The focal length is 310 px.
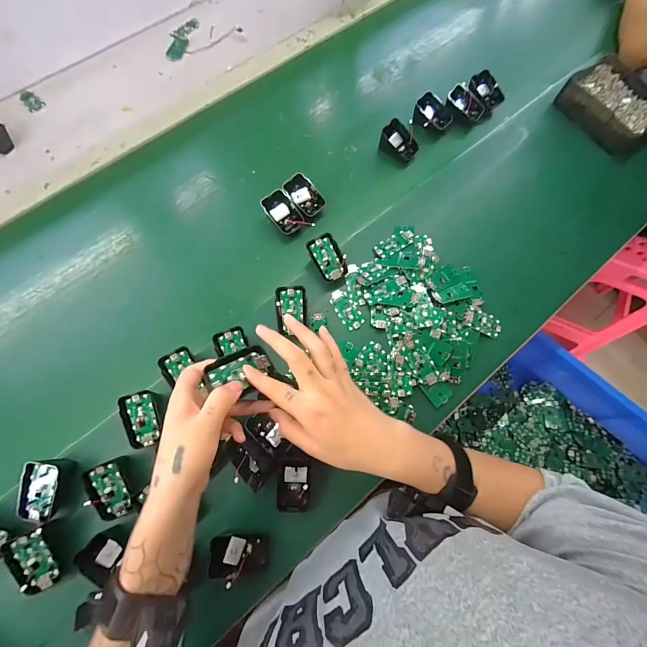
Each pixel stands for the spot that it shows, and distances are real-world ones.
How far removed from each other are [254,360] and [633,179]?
27.75 inches

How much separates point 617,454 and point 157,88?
4.274 feet

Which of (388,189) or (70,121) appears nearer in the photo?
(388,189)

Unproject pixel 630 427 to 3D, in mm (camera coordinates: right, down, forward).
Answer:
(717, 242, 732)

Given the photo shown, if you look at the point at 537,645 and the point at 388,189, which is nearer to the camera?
the point at 537,645

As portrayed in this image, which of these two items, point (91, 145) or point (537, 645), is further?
point (91, 145)

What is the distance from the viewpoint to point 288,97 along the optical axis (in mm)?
627

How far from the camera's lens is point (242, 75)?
0.65 meters

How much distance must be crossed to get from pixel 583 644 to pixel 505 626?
0.115 ft

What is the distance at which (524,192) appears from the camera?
548 mm

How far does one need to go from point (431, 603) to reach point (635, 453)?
887 millimetres

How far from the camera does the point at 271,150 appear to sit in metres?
0.59

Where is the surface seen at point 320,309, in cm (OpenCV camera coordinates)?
(-0.5, -2.1, 47.6)

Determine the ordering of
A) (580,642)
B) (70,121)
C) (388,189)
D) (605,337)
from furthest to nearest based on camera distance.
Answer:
(605,337), (70,121), (388,189), (580,642)

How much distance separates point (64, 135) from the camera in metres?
0.60

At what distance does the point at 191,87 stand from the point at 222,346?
562 mm

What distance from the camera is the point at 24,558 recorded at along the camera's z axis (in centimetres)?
35.6

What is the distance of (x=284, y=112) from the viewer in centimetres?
61.5

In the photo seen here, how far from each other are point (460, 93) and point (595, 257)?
382 millimetres

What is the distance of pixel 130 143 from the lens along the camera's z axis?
60.2cm

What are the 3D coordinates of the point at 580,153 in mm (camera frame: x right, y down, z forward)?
(461, -304, 562)

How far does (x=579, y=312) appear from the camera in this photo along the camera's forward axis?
1.27m

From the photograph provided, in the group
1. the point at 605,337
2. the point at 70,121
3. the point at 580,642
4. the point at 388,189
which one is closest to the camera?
the point at 580,642
